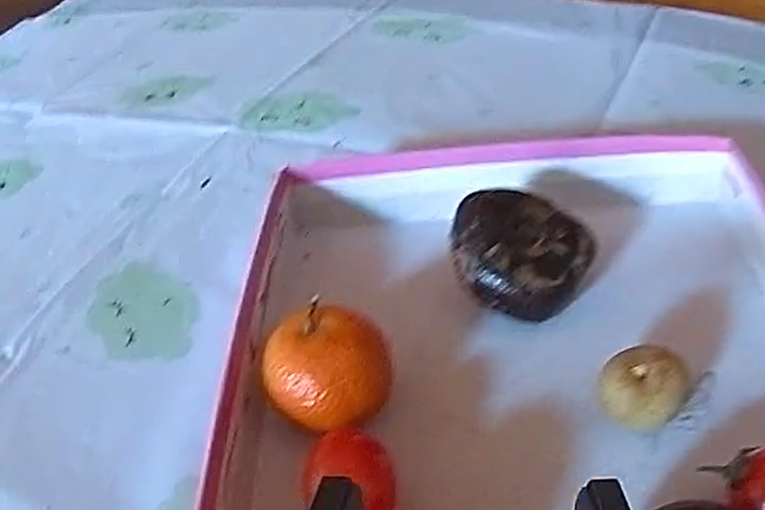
Identify the smaller object in real life: the round orange fruit at (324, 361) or the pale round fruit at (644, 383). The pale round fruit
In the frame, is the pale round fruit at (644, 383) to the right or to the left of the red tomato at (345, 454)? Right
Tell me the move, in the camera's own directions (left/right, up/down, forward/back), that brings the pale round fruit at (644, 383) to where the round orange fruit at (324, 361) is. Measure in inches. Round it. Left: 4 inches, up: 0 inches, back: 0 inches
Compared to the round orange fruit at (324, 361), is the red tomato at (345, 454) down or up on screen? Down
